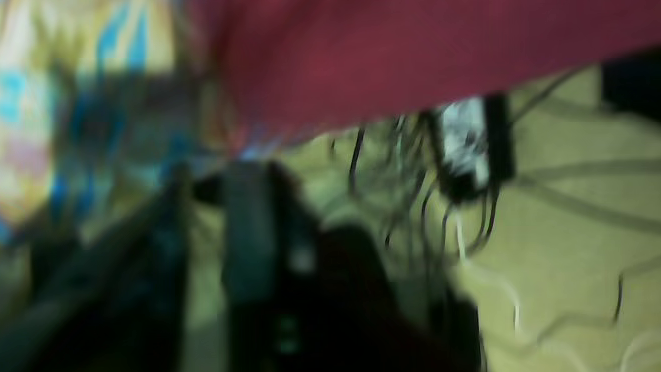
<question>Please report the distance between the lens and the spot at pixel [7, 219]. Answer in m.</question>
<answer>0.140</answer>
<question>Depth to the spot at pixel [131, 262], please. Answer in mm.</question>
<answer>85</answer>
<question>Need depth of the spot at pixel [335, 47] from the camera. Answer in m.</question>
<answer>0.133</answer>
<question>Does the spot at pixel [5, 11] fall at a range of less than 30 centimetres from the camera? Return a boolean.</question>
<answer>true</answer>
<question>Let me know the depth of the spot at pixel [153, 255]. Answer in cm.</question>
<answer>8.8</answer>
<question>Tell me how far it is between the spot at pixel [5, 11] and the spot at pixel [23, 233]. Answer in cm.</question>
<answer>6.0</answer>
